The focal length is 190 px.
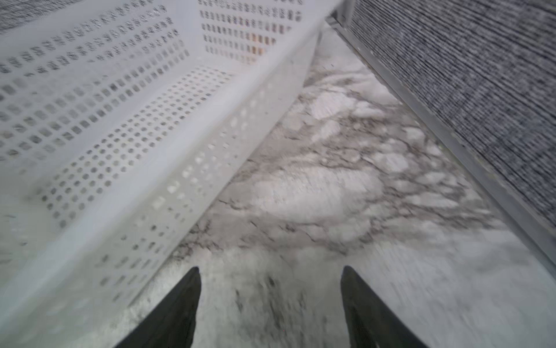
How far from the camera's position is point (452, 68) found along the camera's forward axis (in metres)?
0.241

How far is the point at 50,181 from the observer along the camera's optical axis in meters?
0.207

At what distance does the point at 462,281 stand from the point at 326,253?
0.090 m

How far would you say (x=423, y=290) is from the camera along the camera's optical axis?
0.434 ft

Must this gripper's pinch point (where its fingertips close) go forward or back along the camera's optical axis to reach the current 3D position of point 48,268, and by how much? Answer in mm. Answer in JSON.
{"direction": "back", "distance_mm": 23}

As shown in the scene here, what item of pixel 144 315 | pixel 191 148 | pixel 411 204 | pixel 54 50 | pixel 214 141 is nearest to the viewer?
pixel 191 148

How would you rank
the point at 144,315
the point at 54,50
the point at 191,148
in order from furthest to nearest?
1. the point at 54,50
2. the point at 144,315
3. the point at 191,148

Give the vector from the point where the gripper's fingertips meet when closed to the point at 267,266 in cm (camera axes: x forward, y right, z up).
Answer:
(5.5, -0.3, -1.9)

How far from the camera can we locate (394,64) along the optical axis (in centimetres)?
32.8

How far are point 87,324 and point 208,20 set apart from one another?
287 millimetres

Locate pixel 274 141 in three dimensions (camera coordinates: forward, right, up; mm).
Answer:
(217, 4, 28)

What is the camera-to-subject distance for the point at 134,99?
0.247 meters

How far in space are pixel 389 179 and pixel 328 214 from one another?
0.067 m

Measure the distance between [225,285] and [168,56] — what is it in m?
0.271

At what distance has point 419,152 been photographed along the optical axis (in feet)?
0.627

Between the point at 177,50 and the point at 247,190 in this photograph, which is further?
the point at 177,50

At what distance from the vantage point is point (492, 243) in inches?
5.62

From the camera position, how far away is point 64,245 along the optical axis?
0.246ft

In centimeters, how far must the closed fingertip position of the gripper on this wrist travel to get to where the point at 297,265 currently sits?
5.9

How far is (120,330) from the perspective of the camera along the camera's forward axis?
13.9 cm

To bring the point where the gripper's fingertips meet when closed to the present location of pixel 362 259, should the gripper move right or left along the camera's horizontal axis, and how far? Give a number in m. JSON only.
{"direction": "right", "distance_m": 0.068}

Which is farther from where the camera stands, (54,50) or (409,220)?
(54,50)

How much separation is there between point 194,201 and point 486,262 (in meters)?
0.214

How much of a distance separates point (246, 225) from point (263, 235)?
0.018m

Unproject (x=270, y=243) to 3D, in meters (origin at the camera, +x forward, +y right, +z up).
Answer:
(0.159, 0.000, -0.057)

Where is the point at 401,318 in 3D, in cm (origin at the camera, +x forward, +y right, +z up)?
(12.6, 8.5, -9.0)

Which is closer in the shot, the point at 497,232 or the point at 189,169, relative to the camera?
the point at 189,169
